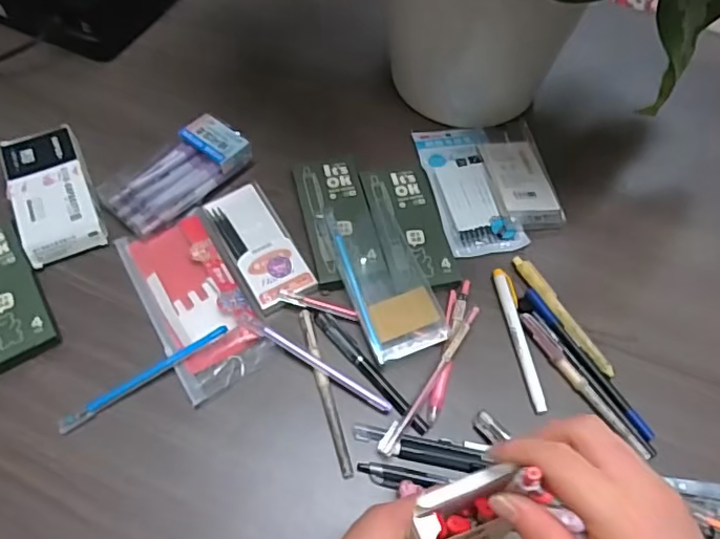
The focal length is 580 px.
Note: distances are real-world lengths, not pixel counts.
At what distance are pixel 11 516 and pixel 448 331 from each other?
1.240 ft

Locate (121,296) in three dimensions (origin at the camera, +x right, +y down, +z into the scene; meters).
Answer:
(-0.220, 0.025, 0.537)

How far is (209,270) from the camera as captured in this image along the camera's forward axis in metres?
0.549

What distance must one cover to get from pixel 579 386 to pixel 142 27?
0.658m

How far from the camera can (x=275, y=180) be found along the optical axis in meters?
0.621

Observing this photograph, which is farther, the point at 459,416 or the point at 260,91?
the point at 260,91

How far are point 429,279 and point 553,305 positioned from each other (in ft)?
0.387

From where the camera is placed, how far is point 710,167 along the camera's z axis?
81.7cm

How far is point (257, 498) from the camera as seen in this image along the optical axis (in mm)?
462

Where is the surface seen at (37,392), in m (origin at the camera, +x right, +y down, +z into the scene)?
(-0.275, 0.105, 0.497)

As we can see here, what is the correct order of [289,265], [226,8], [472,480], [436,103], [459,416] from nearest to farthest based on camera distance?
1. [472,480]
2. [459,416]
3. [289,265]
4. [436,103]
5. [226,8]

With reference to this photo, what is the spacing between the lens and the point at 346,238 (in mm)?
562

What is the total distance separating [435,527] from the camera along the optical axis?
308 millimetres

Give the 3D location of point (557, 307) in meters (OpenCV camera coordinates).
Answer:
(0.184, 0.036, 0.543)

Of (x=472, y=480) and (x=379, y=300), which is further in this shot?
(x=379, y=300)

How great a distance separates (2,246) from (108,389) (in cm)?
18.3

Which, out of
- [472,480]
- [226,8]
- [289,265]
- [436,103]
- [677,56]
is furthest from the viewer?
[226,8]

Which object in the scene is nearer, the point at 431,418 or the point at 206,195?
the point at 431,418

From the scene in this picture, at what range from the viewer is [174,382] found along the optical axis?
50.0 centimetres

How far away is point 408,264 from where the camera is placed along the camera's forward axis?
0.551 metres

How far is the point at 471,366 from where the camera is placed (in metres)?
0.528

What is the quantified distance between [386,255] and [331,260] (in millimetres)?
54

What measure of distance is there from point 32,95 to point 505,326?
583 millimetres
